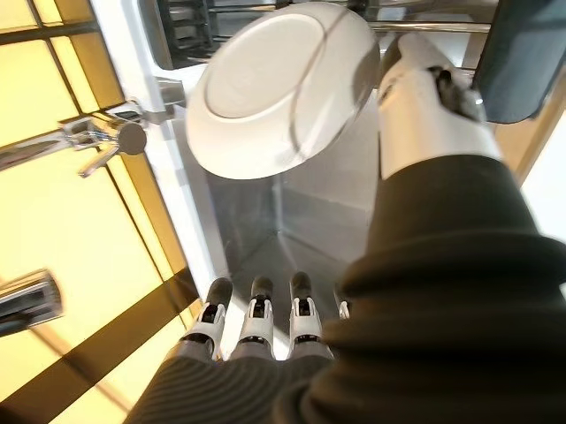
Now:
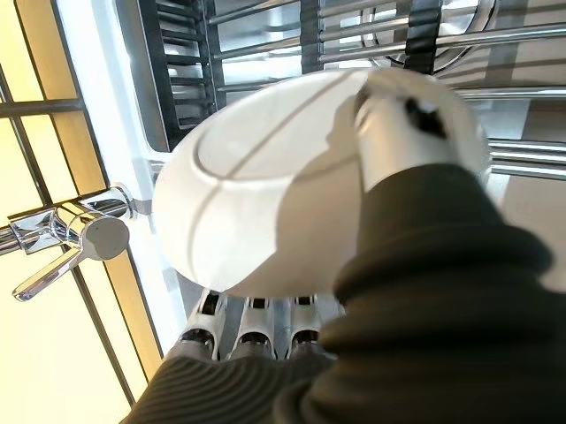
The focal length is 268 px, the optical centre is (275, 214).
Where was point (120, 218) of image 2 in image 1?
[139, 124]
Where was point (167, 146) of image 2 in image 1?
[171, 64]
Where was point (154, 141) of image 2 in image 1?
[160, 61]
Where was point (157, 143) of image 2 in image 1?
[163, 62]
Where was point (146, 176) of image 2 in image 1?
[155, 91]
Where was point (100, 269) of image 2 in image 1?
[124, 172]
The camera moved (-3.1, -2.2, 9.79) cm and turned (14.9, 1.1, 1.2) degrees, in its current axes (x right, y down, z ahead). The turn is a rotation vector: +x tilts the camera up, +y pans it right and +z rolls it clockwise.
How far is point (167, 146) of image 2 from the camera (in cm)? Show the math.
Match in image 1: (171, 64)
Lens distortion: small
Without the rotation = (171, 64) rotated by (-14.9, -1.1, -1.2) degrees = (174, 147)
Disparity in x = 174 - 167 = 7 px, too small to triangulate
Estimated depth ≈ 25.7 cm
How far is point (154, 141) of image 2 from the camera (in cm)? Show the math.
Match in image 1: (160, 61)
Lens distortion: small
Without the rotation = (160, 61) rotated by (-14.9, -1.1, -1.2) degrees = (164, 144)
Disparity in x = 164 - 154 = 10 px
Pixels from centre = 164 - 275 = -111 px
Depth = (focal length * move right - pixels from centre * move ahead) / disparity = (268 * (-3.1) - (-111) * 9.79) / 10 = (-830.8 - (-1086.69)) / 10 = 255.89 / 10 = 25.6 cm
